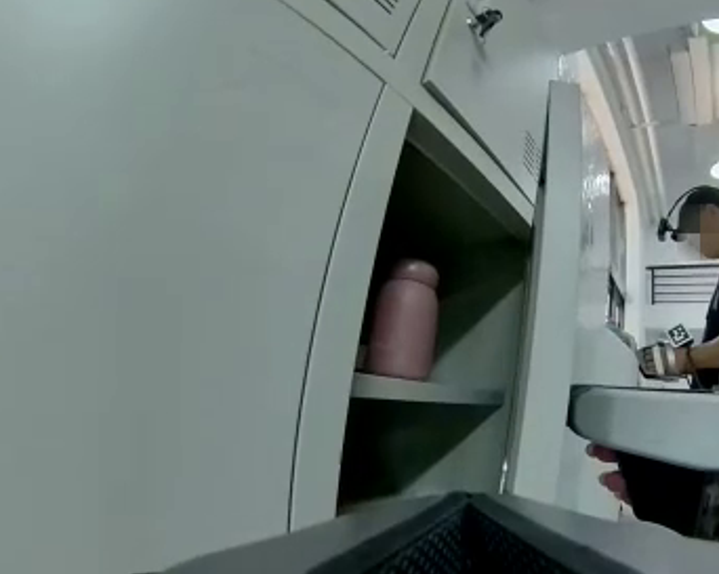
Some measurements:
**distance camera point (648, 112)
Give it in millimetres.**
~3035 millimetres

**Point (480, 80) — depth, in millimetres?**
~306 millimetres

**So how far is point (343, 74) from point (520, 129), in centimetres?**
~26.5 centimetres

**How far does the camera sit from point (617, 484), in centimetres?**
~11.9 centimetres

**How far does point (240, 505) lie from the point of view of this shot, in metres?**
~0.144 metres

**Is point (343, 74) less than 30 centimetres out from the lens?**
Yes

